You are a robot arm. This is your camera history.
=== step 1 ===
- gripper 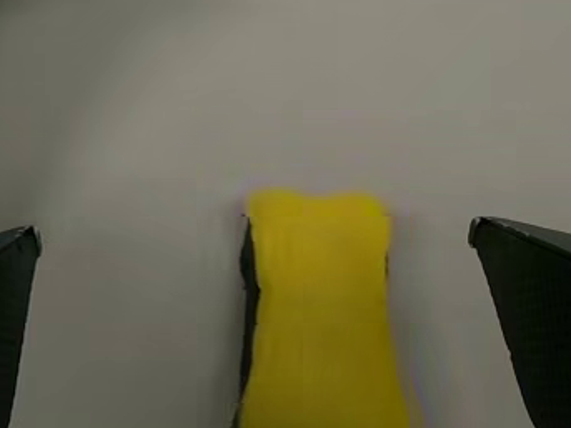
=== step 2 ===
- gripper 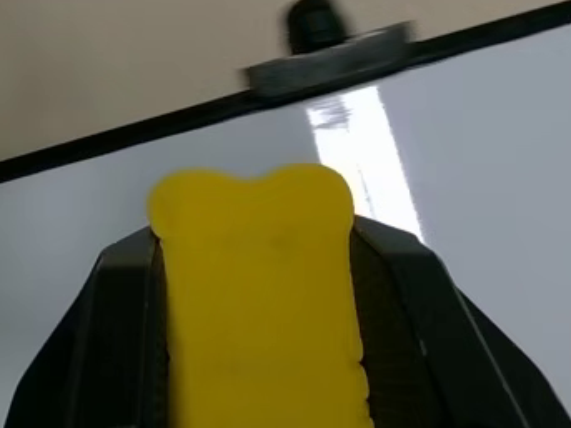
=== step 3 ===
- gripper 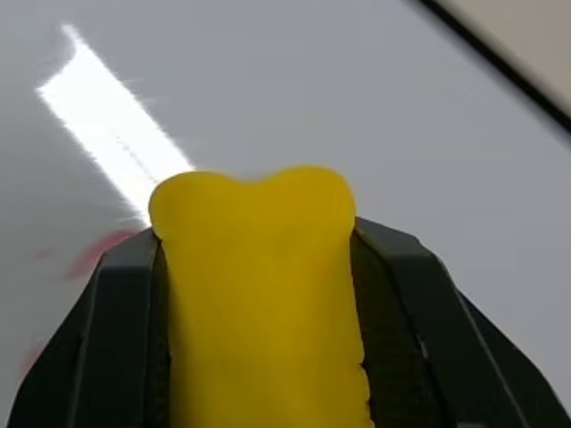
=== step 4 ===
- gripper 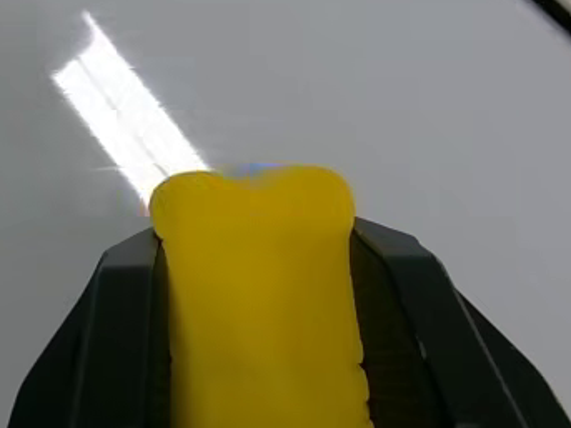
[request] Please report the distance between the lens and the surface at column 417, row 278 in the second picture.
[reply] 83 millimetres.
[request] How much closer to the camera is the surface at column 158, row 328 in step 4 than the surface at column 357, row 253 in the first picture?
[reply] 88 millimetres.
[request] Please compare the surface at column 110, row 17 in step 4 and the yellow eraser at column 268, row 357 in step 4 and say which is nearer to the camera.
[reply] The yellow eraser at column 268, row 357 in step 4.
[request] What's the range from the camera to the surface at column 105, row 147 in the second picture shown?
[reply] 123 millimetres.
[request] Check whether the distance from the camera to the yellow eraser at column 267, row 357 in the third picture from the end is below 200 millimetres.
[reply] Yes.
